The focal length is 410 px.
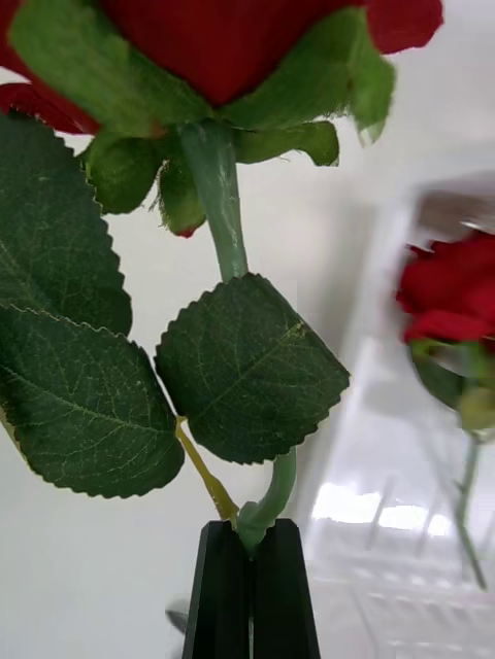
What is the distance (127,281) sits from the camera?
28.7 cm

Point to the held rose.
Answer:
(227,42)

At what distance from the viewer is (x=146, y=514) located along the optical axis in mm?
329

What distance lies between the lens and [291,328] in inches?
2.95

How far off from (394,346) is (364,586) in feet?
0.697

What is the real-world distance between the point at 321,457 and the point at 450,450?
4.22 inches

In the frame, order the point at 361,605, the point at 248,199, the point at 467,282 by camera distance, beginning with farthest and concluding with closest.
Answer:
the point at 361,605 → the point at 248,199 → the point at 467,282

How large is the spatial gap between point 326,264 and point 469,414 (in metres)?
0.144

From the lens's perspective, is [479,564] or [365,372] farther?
[479,564]

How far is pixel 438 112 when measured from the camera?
280 mm

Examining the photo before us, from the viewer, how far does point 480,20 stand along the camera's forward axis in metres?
0.269

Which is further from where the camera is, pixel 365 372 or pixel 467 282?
pixel 365 372

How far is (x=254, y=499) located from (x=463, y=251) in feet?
0.795

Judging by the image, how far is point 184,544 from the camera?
1.111 ft

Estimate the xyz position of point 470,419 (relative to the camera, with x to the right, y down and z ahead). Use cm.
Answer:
(15.7, 6.1, 27.7)

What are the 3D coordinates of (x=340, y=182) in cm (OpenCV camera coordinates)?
(6.9, -10.5, 28.5)

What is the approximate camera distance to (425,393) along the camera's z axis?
318 millimetres

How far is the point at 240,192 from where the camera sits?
279mm
